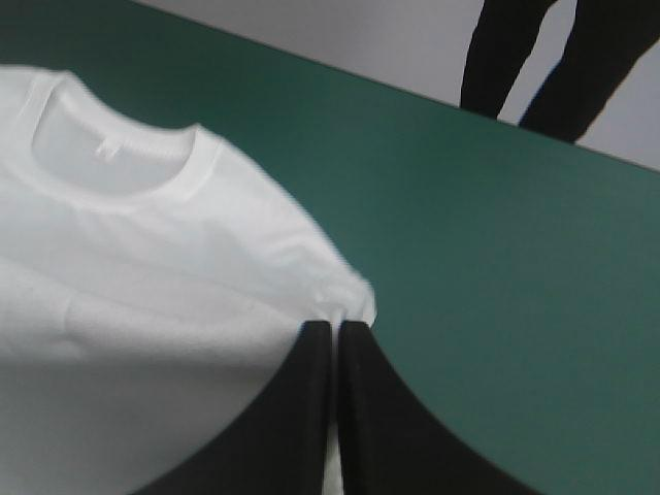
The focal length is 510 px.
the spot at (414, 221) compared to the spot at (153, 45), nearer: The spot at (414, 221)
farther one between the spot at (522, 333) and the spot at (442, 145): The spot at (442, 145)
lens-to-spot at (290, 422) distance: 7.7 cm
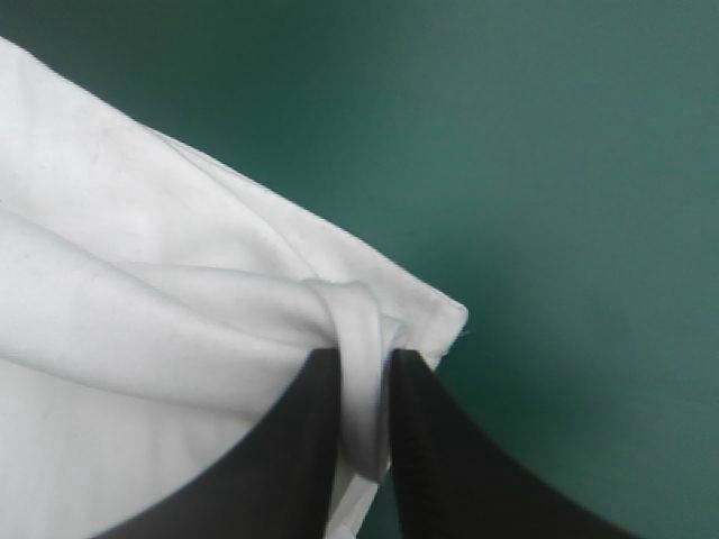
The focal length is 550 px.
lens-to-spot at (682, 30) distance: 17.0 cm
